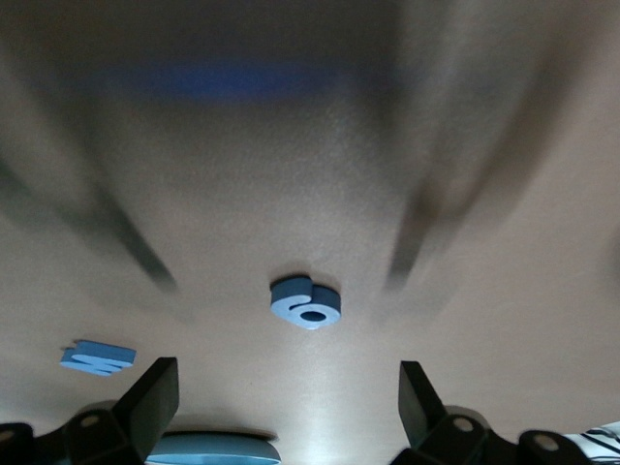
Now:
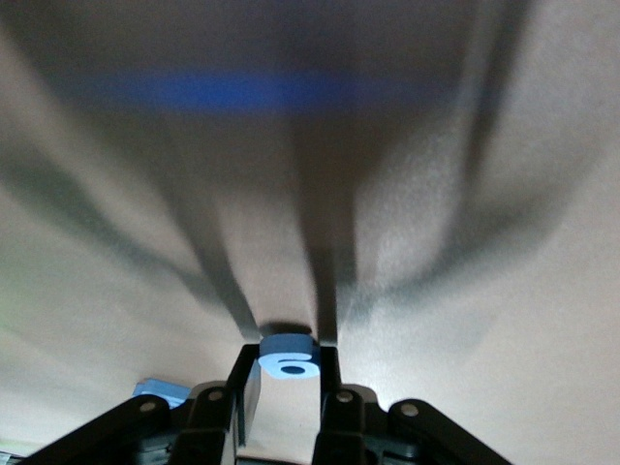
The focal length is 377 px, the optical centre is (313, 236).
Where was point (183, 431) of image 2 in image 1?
on the gripper
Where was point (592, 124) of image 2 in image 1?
out of view
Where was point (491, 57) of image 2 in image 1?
out of view
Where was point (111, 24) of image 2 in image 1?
out of view
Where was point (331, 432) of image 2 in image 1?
on the gripper
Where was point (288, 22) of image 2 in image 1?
out of view
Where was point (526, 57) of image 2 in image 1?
out of view
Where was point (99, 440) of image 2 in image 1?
on the gripper
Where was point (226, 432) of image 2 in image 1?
on the gripper
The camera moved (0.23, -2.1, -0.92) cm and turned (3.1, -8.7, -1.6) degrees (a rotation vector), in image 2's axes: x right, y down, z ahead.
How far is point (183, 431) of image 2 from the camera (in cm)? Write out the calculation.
Match in image 1: it moves with the camera, so can't triangulate
Depth ~ 9.3 cm
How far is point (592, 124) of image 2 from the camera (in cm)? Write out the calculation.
Match in image 1: out of view, so can't triangulate
Depth ~ 6.6 cm
